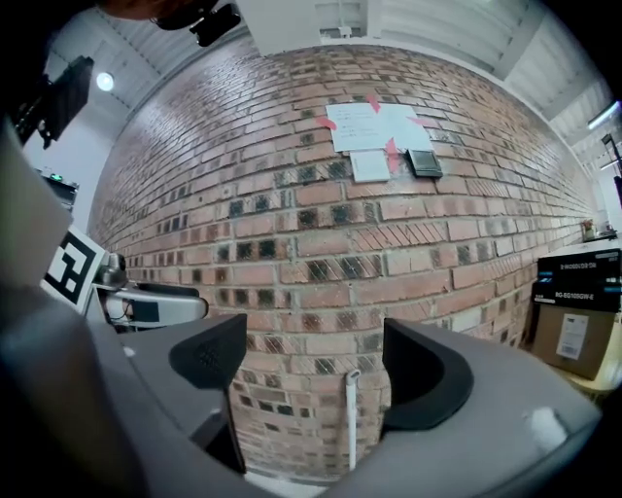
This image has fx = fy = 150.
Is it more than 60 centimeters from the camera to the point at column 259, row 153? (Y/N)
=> N.
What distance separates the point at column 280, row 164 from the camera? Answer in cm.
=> 36.3 centimeters.
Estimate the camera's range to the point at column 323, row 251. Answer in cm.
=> 32.5 centimeters.
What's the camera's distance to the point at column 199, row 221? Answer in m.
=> 0.391 meters.
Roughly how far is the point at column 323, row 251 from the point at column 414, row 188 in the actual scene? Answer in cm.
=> 27.5 centimeters.
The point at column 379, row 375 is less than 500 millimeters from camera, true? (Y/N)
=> Y.
